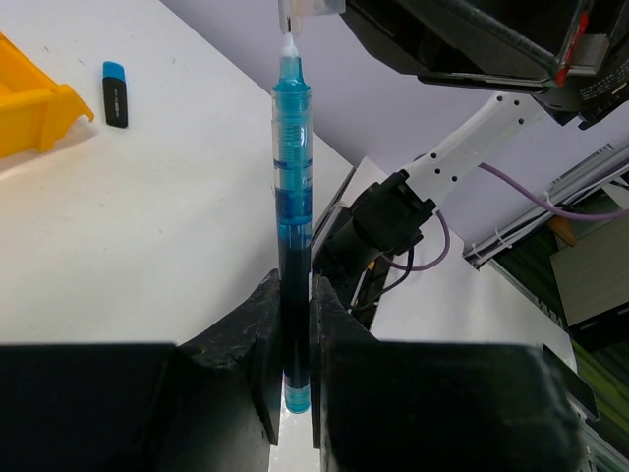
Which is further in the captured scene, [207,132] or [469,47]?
[207,132]

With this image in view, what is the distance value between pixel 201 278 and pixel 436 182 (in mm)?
282

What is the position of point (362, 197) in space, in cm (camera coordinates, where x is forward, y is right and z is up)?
(47.2, 5.8, 5.2)

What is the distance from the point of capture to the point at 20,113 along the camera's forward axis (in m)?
0.327

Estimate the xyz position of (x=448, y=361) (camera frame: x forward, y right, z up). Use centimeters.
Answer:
(3.3, 1.2, -1.1)

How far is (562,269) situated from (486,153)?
12.028ft

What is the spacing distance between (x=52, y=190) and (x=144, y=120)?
0.546 feet

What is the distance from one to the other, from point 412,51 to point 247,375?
0.104 metres

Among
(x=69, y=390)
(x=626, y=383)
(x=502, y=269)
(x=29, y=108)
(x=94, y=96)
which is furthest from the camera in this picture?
(x=626, y=383)

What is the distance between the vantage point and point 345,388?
1.48 inches

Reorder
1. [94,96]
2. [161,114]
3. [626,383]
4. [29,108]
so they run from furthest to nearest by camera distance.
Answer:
[626,383], [161,114], [94,96], [29,108]

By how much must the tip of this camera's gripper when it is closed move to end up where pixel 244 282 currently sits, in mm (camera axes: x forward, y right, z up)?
(286, -73, -32)

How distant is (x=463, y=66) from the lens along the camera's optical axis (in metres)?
0.117

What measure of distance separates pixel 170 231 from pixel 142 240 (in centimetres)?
3.3

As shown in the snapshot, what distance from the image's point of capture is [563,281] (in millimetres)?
3366

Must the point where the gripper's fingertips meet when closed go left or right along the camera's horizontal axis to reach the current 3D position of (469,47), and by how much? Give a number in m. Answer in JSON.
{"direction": "right", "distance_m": 0.047}

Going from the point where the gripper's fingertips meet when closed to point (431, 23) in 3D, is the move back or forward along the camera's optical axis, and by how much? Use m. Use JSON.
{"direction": "back", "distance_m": 0.057}

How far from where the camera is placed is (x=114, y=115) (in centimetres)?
45.4

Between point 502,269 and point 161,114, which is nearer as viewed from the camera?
point 161,114

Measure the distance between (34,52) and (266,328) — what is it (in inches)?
21.30

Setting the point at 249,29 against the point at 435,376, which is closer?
the point at 435,376

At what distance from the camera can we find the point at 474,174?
715 mm

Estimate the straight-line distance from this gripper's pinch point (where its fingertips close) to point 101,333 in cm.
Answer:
25.1

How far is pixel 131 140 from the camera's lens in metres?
0.461

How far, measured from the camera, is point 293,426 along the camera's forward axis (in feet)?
1.196

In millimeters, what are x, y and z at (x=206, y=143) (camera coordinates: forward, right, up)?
(535, -150, 134)

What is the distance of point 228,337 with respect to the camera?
0.084 metres
